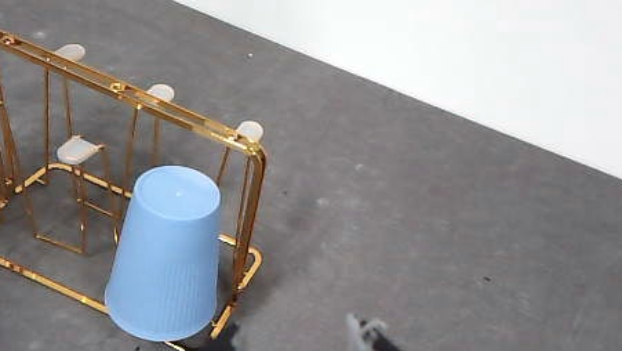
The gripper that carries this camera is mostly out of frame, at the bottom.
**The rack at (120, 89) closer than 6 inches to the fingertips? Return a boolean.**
false

